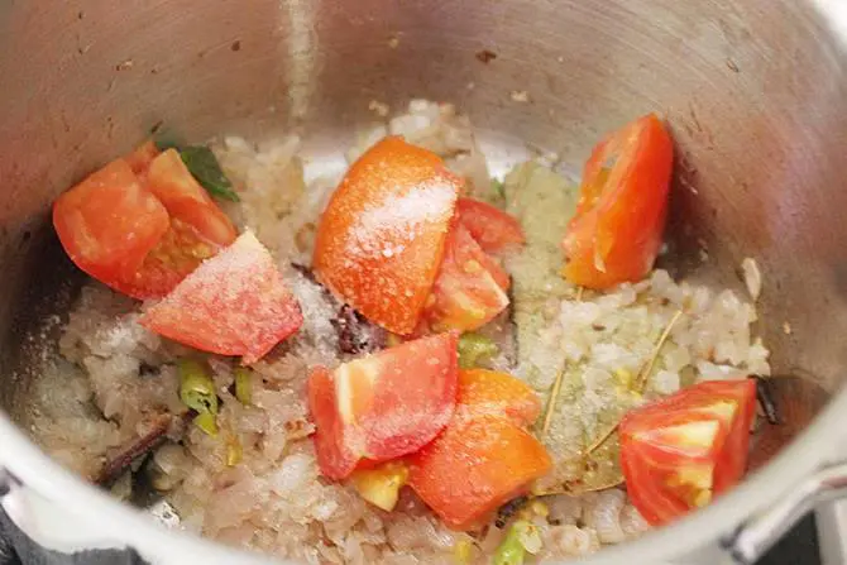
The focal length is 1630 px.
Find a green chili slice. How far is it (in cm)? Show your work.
Location: (197, 387)
Edge pixels: (185, 359), (211, 413)
Apparent span = sqrt((211 - 185)^2 + (413 - 359)^2) = 60 px
Actual span: about 1.5 cm
Distance from the camera = focal length * actual span / apparent span = 1630 * 1.5 / 60 = 40.8 cm
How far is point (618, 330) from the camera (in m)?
0.41
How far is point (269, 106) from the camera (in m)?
0.45
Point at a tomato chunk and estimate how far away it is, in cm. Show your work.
Location: (386, 233)
Edge pixels: (368, 316), (408, 144)
Apparent span = sqrt((408 - 368)^2 + (316 - 144)^2) = 177 px
Actual span: about 4.4 cm
Distance from the camera = focal length * actual span / apparent span = 1630 * 4.4 / 177 = 40.5 cm
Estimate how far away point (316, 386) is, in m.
0.39
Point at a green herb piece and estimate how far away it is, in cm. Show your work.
Location: (207, 171)
Edge pixels: (186, 147), (234, 201)
Apparent span = sqrt((234 - 186)^2 + (201 - 147)^2) = 72 px
Actual span: about 1.9 cm
Distance from the camera = focal length * actual span / apparent span = 1630 * 1.9 / 72 = 43.0 cm
